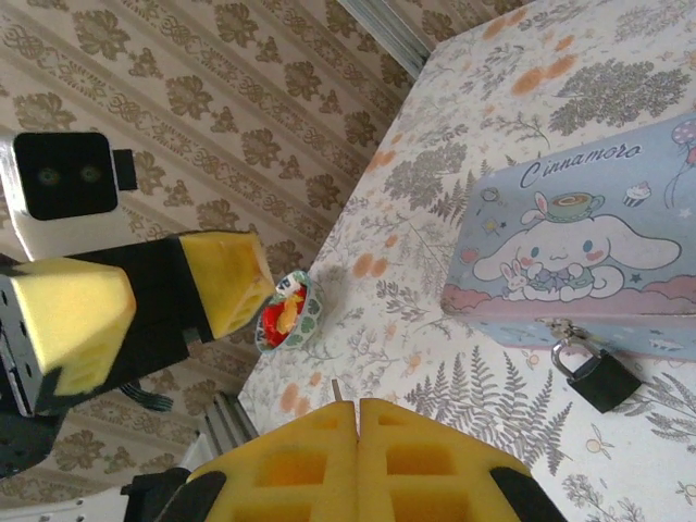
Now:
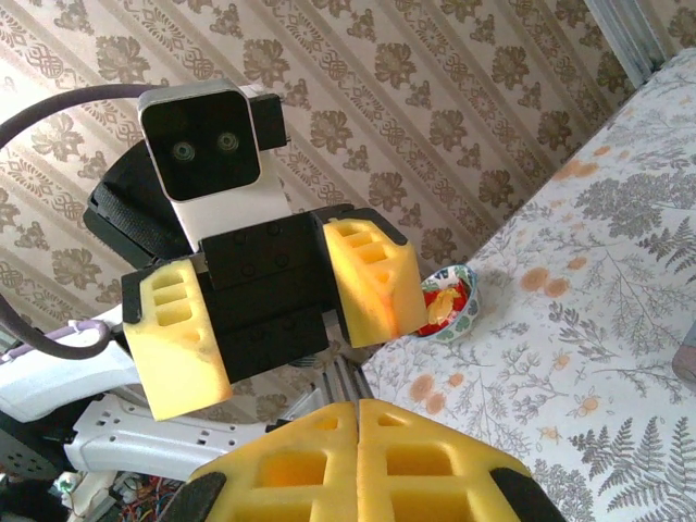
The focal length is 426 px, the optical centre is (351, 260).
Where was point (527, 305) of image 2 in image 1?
[360, 289]
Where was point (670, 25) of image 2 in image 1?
[423, 25]
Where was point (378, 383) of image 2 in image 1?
[254, 407]
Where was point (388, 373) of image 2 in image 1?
[261, 394]
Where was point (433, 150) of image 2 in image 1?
[252, 170]
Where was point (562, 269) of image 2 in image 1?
[381, 249]
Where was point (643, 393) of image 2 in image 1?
[448, 336]
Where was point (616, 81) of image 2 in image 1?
[399, 77]
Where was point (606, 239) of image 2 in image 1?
[408, 214]
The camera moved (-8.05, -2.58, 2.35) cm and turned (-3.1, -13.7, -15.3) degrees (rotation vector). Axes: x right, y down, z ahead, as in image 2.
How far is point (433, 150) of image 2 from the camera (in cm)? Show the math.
In image 1: (252, 170)
Lens distortion: small
Corrected for the turn = (252, 170) rotated by (3.1, 13.7, 15.3) degrees = (384, 138)
Disparity in x = 384 − 433 = -49 px
Pixels from centre = 384 − 351 = 33 px
Depth = (focal length × move right − pixels from centre × move ahead) / disparity = (426 × (-8.05) − 33 × 2.35) / (-49) = (-3429.3 − 77.55) / (-49) = -3506.85 / (-49) = 71.6 cm
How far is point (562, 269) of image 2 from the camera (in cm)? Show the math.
In image 1: (381, 249)
Lens distortion: small
Corrected for the turn = (381, 249) rotated by (3.1, 13.7, 15.3) degrees = (491, 248)
Disparity in x = 491 − 562 = -71 px
Pixels from centre = 491 − 351 = 140 px
Depth = (focal length × move right − pixels from centre × move ahead) / disparity = (426 × (-8.05) − 140 × 2.35) / (-71) = (-3429.3 − 329) / (-71) = -3758.3 / (-71) = 52.9 cm
